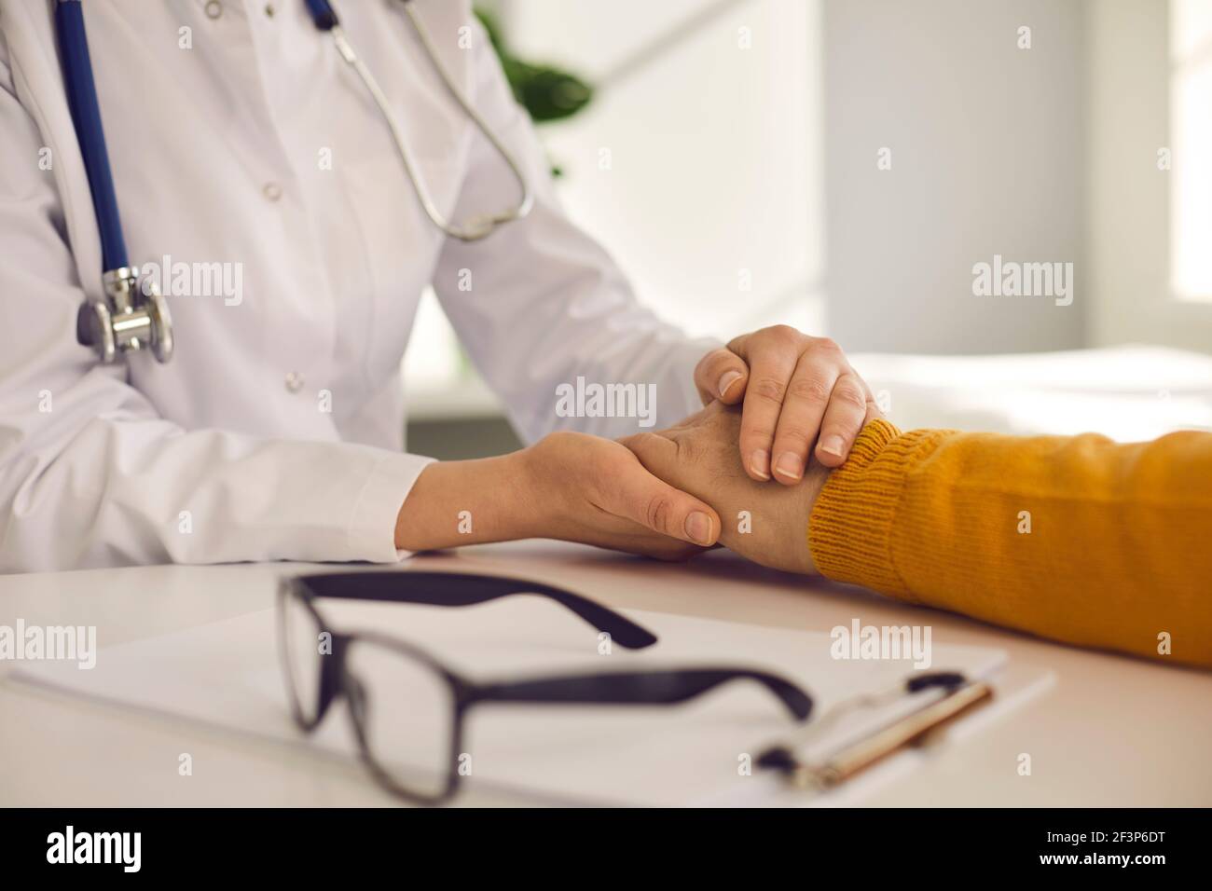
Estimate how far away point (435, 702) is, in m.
0.368
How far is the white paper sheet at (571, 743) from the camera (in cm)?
41.9
